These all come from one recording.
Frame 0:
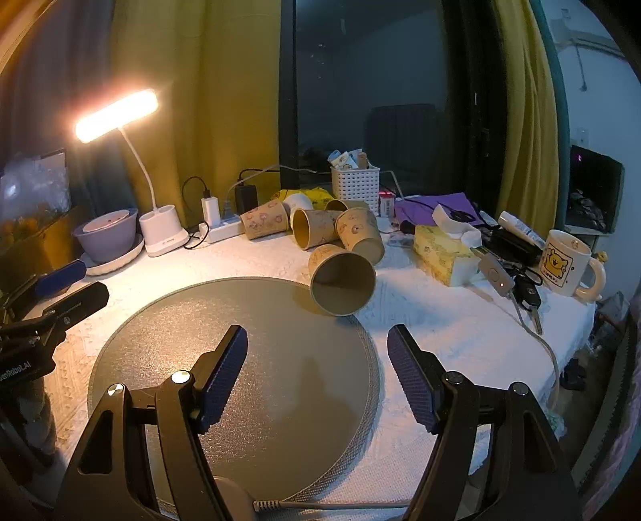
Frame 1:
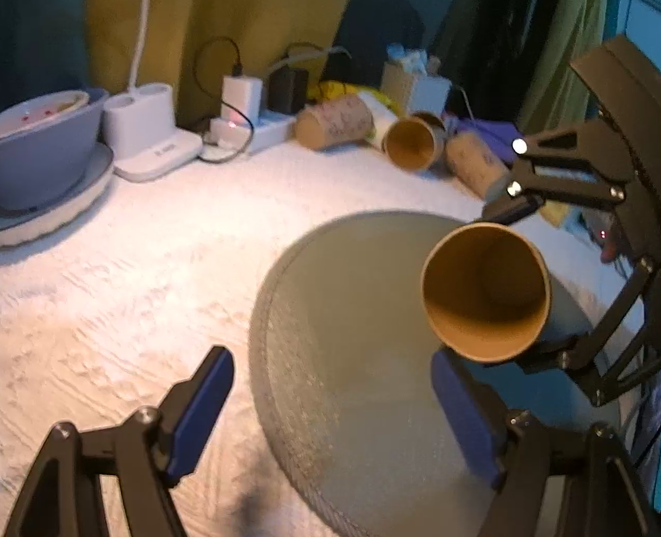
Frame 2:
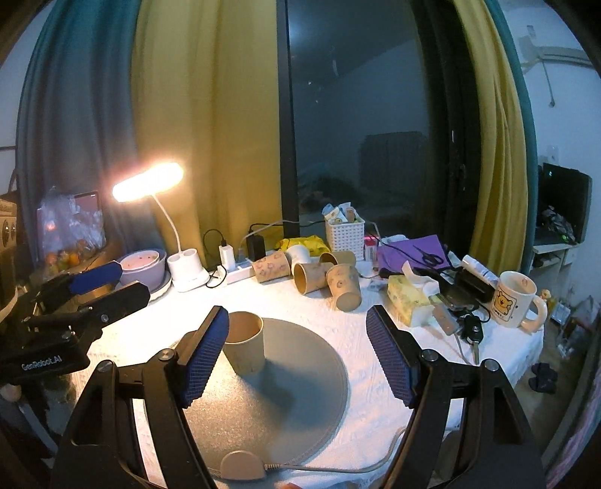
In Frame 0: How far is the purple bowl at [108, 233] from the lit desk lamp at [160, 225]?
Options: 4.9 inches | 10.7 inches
4.9 inches

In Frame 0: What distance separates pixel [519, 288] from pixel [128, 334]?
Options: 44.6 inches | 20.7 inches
20.7 inches

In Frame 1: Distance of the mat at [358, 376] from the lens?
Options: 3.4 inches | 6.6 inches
6.6 inches

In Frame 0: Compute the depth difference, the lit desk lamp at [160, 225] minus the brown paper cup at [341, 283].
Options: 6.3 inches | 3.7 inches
6.3 inches

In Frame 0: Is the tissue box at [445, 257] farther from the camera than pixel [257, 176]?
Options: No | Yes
No

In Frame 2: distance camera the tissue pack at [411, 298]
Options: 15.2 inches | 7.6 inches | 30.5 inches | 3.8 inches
15.2 inches

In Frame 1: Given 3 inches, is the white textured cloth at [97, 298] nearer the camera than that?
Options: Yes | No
No

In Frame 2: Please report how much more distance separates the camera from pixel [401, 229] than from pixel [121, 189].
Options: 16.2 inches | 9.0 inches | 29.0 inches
29.0 inches

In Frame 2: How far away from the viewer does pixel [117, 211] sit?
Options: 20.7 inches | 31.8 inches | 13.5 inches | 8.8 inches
20.7 inches

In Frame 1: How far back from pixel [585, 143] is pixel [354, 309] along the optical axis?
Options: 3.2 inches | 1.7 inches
3.2 inches

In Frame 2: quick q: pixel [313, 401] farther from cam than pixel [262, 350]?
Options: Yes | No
No

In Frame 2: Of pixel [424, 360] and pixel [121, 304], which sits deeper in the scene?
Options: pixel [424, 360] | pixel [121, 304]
pixel [121, 304]

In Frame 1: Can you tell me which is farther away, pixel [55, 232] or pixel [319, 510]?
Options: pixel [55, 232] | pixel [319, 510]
pixel [55, 232]

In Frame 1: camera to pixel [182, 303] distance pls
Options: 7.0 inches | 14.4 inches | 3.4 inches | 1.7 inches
7.0 inches

